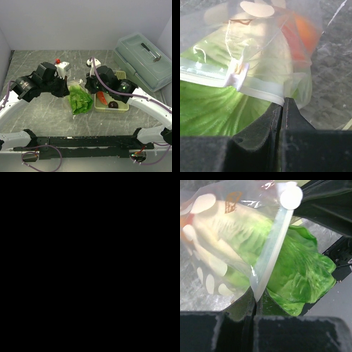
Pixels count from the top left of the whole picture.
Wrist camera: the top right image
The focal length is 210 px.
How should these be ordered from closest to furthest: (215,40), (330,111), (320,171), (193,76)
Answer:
(320,171) → (193,76) → (215,40) → (330,111)

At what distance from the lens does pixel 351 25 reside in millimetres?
375

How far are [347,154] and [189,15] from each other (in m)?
0.524

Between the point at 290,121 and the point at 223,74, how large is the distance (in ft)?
0.191

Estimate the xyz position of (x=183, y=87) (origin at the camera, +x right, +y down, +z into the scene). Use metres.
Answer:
(-0.054, 0.001, 0.147)

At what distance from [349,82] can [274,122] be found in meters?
0.312

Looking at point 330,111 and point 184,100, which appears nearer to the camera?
point 184,100

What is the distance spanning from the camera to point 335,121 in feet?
1.220

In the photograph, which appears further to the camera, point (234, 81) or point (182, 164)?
point (234, 81)

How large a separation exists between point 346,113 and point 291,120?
0.304 m

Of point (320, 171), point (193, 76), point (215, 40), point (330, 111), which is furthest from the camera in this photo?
point (330, 111)

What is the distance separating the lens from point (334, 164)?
0.099ft

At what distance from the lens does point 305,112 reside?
0.390 metres

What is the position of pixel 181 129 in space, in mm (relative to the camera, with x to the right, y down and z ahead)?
(-54, 28, 142)

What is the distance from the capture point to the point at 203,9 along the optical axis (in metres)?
0.482

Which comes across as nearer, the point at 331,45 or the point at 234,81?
the point at 234,81

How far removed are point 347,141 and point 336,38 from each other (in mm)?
385

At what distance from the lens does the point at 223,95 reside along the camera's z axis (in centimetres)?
14.9

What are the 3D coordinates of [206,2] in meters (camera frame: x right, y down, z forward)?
(-0.133, -0.189, 0.481)

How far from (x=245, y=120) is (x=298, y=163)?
12.3cm

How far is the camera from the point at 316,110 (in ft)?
1.259

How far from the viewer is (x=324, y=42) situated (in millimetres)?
389

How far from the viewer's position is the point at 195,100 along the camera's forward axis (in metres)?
0.147
